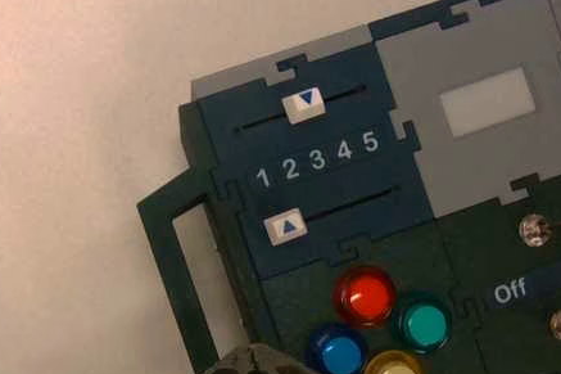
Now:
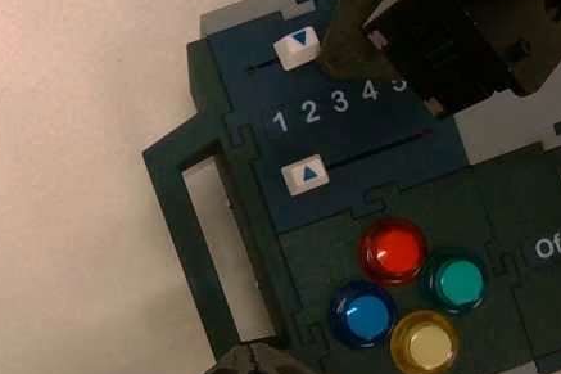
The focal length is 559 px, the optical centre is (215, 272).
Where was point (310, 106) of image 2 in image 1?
[290, 163]
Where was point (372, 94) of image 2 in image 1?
[347, 153]
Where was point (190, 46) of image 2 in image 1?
[182, 108]
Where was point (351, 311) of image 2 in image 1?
[326, 351]
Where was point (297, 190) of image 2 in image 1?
[277, 241]
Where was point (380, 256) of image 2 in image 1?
[353, 300]
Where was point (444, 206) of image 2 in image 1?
[412, 255]
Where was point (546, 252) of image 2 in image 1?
[504, 297]
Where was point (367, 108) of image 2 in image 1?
[342, 166]
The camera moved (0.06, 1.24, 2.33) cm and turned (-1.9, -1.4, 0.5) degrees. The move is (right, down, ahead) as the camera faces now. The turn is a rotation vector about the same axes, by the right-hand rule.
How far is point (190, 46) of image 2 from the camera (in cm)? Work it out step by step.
In image 1: (182, 108)
Lens distortion: small
Without the rotation = (182, 108) rotated by (1.9, 1.4, -0.5) degrees = (194, 88)
Shift in y = 88 - 46 = 42 px
Pixels from centre = 88 - 272 = -184 px
Depth = (focal length * move down - pixels from centre * move ahead) / shift = (559 * 1.24 - (-184) * 2.33) / 42 = (693.16 - (-428.72)) / 42 = 1121.88 / 42 = 26.7 cm
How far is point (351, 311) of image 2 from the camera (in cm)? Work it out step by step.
In image 1: (326, 351)
Lens distortion: small
Without the rotation = (326, 351) rotated by (1.9, 1.4, -0.5) degrees = (340, 332)
Shift in y = 332 - 311 = 21 px
Pixels from centre = 332 - 272 = 60 px
Depth = (focal length * move down - pixels from centre * move ahead) / shift = (559 * 1.24 - 60 * 2.33) / 21 = (693.16 - 139.8) / 21 = 553.36 / 21 = 26.4 cm
